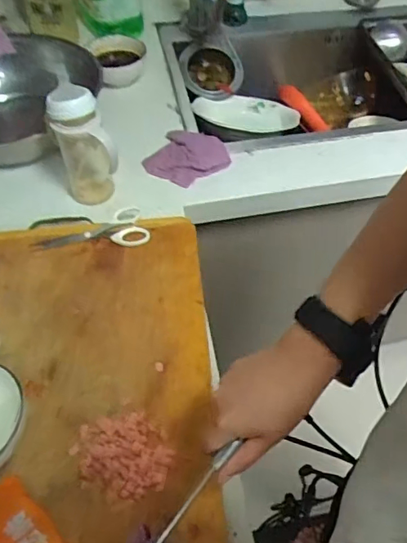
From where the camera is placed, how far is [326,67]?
3.409 feet

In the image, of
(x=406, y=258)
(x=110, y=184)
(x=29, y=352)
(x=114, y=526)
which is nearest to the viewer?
(x=406, y=258)

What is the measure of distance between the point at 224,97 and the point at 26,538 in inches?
31.45

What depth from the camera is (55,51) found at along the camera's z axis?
849 mm

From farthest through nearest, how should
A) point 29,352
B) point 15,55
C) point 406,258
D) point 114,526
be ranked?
point 15,55 > point 29,352 > point 114,526 > point 406,258

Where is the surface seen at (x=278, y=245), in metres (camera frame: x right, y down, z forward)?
(0.149, -0.052, 0.998)

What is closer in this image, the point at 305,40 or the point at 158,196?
the point at 158,196

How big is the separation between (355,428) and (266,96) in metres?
0.729

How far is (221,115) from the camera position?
956 millimetres

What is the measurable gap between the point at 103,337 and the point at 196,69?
62.6 cm

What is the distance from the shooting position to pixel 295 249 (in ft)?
3.317

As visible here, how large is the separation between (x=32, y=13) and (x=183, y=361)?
2.224ft

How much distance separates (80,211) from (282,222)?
0.377 metres

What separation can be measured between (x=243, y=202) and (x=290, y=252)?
264mm

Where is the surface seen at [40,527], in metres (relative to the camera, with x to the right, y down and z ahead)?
(-0.144, 0.226, 0.477)

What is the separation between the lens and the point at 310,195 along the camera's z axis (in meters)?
0.809

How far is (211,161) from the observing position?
78.8 cm

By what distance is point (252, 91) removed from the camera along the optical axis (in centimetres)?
101.5

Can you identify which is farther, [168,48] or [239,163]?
[168,48]

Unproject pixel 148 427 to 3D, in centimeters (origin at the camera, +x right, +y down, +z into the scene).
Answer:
(-5.6, 16.0, 53.9)

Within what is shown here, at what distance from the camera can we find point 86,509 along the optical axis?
495 millimetres

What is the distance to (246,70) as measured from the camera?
3.296ft

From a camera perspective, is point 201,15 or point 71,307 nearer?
point 71,307
